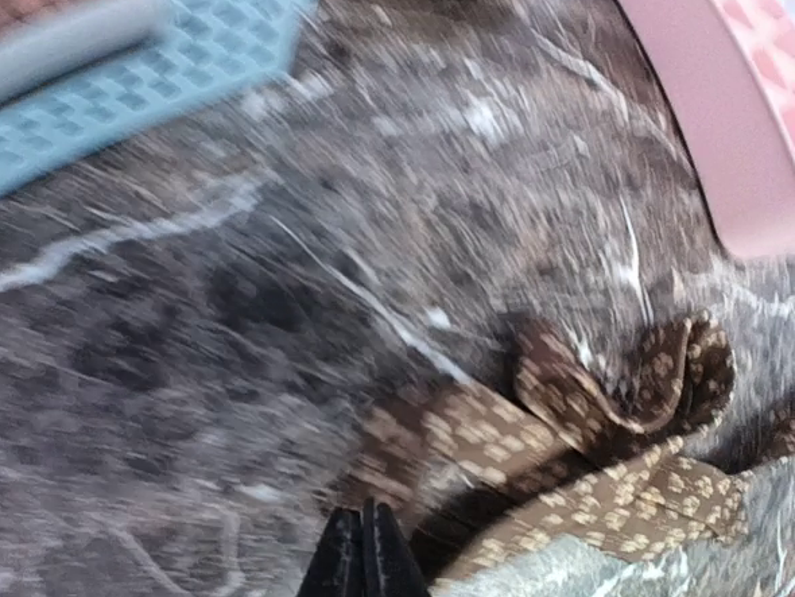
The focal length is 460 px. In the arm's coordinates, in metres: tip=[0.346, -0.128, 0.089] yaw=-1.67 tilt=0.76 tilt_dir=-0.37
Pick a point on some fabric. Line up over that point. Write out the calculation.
Fabric: pixel (586, 465)
Going straight down, the gripper lands at: (314, 481)
Gap right in the picture ~ 0.118 m
Gap up in the picture ~ -0.004 m
Picture right, in the arm's axes = (cos(yaw), sin(yaw)) = (cos(-1.67), sin(-1.67)) = (-0.099, -0.995)
Picture up, in the arm's axes = (-sin(yaw), cos(yaw)) = (0.995, -0.099)
Move = gap right * picture right + gap up * picture up = 0.118 * (-0.099, -0.995) + (-0.004) * (0.995, -0.099) = (-0.016, -0.117) m
Target = tip + move = (0.346, -0.128) + (-0.016, -0.117) = (0.330, -0.245) m
Length of the move = sqrt((-0.016)**2 + (-0.117)**2) = 0.118 m
Lined up already (within 0.02 m)? 0.118 >= 0.02, so no
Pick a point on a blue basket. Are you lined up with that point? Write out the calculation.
Blue basket: pixel (224, 37)
Going straight down, the gripper lands at: (314, 481)
Gap right in the picture ~ -0.044 m
Gap up in the picture ~ 0.161 m
Picture right, in the arm's axes = (cos(yaw), sin(yaw)) = (cos(-1.67), sin(-1.67)) = (-0.099, -0.995)
Picture up, in the arm's axes = (-sin(yaw), cos(yaw)) = (0.995, -0.099)
Move = gap right * picture right + gap up * picture up = -0.044 * (-0.099, -0.995) + 0.161 * (0.995, -0.099) = (0.165, 0.028) m
Target = tip + move = (0.346, -0.128) + (0.165, 0.028) = (0.511, -0.100) m
Length of the move = sqrt(0.165**2 + 0.028**2) = 0.167 m
Lined up (within 0.02 m)? 0.167 >= 0.02, so no
